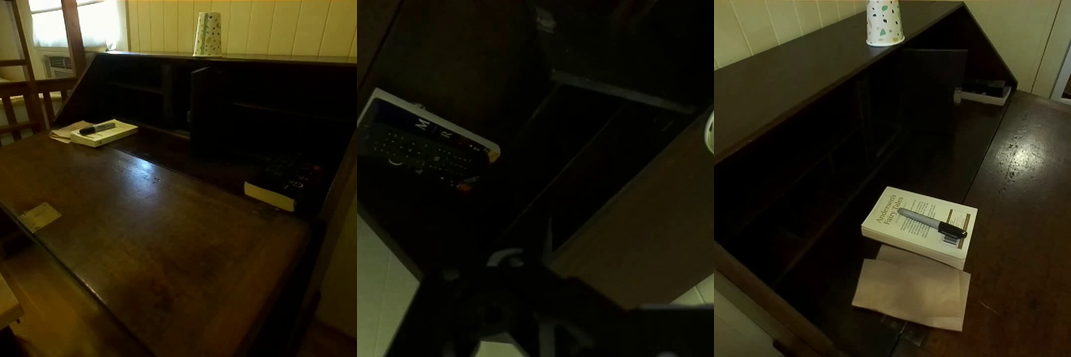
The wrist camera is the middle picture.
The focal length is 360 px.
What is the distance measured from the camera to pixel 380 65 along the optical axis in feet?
1.657

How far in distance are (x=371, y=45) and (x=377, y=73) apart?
38 millimetres

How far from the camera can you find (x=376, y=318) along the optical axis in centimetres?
89.7

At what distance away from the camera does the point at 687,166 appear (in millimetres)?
347

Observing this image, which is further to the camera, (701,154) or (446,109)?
(446,109)

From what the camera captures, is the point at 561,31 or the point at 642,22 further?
the point at 642,22

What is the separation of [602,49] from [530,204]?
24.6cm

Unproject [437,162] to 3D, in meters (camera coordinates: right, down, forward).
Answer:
(-0.142, -0.023, 0.561)

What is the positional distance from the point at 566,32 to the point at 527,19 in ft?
0.453

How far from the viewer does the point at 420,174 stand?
588 millimetres

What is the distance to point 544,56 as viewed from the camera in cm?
30.7

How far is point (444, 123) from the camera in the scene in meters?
0.556

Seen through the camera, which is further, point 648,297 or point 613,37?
point 648,297

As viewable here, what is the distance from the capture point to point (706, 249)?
0.467 metres

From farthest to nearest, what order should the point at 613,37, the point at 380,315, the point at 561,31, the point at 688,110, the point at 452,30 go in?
the point at 380,315 → the point at 452,30 → the point at 613,37 → the point at 561,31 → the point at 688,110

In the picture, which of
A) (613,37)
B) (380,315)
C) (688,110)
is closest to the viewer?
(688,110)

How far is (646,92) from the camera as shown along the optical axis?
0.319 metres

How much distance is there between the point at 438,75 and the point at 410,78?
0.120 ft

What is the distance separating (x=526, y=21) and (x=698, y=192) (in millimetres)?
313

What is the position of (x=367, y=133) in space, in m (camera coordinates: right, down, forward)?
(-0.228, -0.062, 0.538)

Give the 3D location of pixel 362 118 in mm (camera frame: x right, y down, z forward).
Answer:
(-228, -80, 522)

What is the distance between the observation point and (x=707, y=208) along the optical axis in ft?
1.323

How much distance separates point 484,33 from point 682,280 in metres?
0.446
